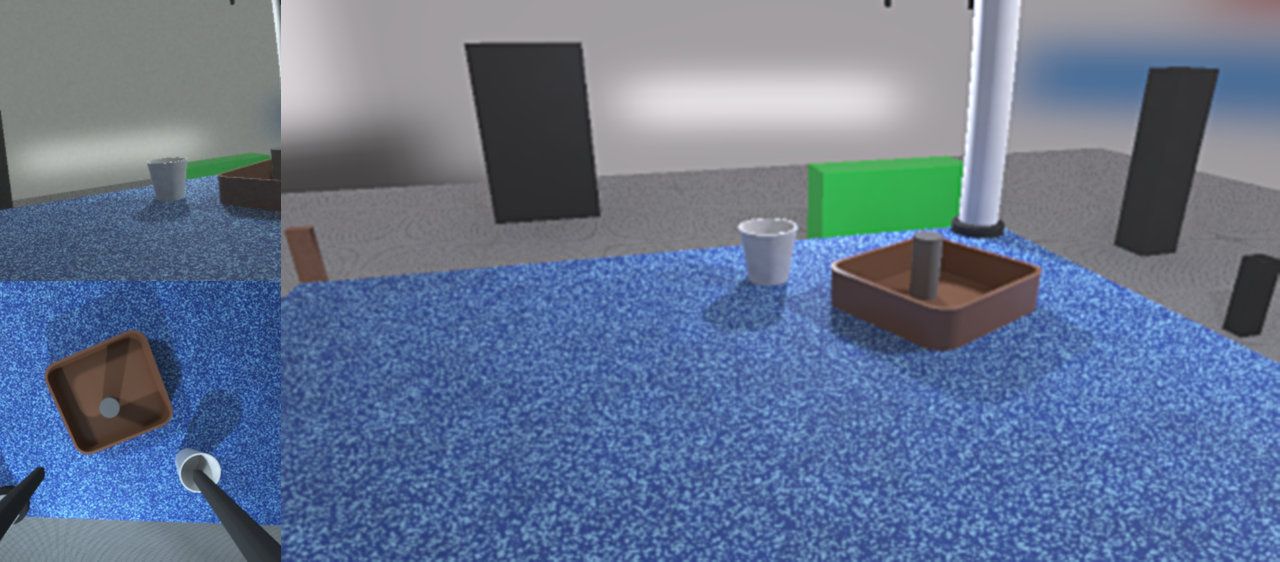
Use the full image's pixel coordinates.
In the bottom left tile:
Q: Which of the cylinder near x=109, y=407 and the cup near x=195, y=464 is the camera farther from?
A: the cup
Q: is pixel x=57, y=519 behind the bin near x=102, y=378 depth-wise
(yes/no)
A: yes
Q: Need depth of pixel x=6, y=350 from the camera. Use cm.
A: around 45.2 centimetres
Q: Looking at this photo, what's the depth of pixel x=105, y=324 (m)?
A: around 0.469 metres
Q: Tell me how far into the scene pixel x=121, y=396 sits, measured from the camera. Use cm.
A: around 49.3 centimetres
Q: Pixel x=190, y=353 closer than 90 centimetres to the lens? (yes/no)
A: yes
